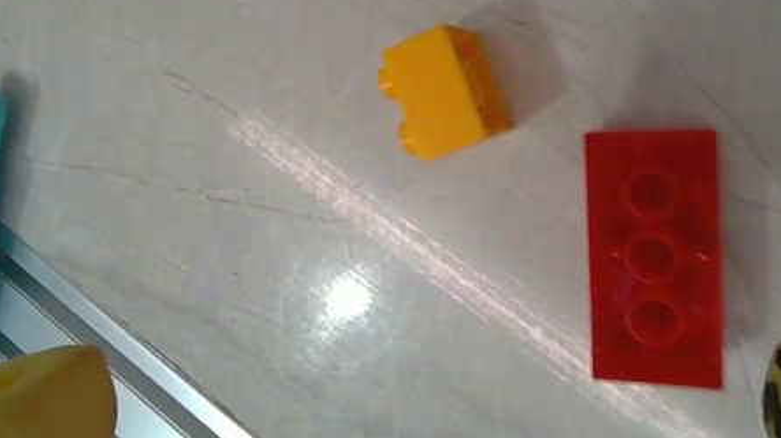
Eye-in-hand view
Input: Imagine a barrier running down the right edge of the frame. Which would be nearer to it sideways, the red lego @ (651, 178) or the block @ (440, 78)?
Output: the red lego
Input: If a loop walks image rows from top to bottom, which of the red lego @ (651, 178) or the block @ (440, 78) does it hit last?
Output: the red lego
Input: A pointer held at the block @ (440, 78) should indicate the red lego @ (651, 178). Which way in the image does it aim horizontally, right or left?
Output: right
Input: If fog creeps into the image from the bottom edge, which of the red lego @ (651, 178) or the block @ (440, 78) is swallowed first?
Output: the red lego
